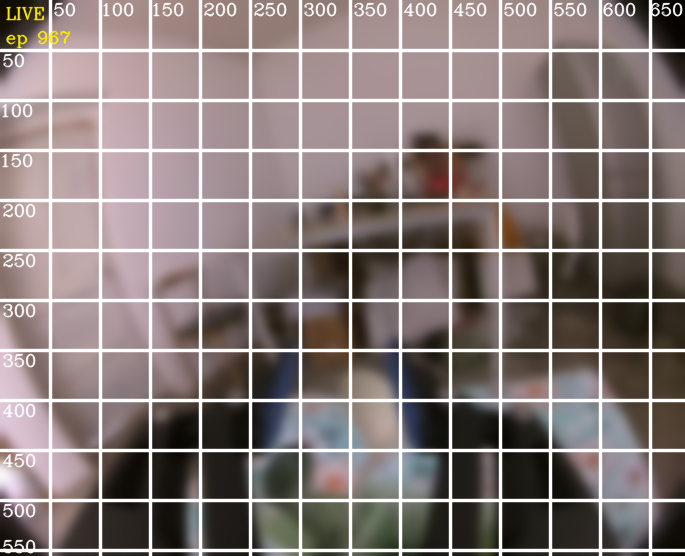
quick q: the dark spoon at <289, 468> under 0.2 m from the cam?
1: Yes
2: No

1

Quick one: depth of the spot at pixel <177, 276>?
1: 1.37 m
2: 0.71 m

1

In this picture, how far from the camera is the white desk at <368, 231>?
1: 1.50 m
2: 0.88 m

2

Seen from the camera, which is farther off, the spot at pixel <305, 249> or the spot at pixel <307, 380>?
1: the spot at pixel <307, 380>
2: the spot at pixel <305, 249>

2

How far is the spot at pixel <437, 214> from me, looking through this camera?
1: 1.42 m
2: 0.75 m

2

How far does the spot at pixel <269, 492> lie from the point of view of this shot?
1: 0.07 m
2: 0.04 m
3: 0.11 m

3

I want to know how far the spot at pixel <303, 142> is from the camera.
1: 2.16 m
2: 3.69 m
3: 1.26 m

1

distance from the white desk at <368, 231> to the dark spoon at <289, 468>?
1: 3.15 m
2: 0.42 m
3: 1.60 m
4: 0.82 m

4

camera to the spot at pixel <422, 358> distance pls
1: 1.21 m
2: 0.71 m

1

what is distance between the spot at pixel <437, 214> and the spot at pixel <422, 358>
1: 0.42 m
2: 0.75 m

2

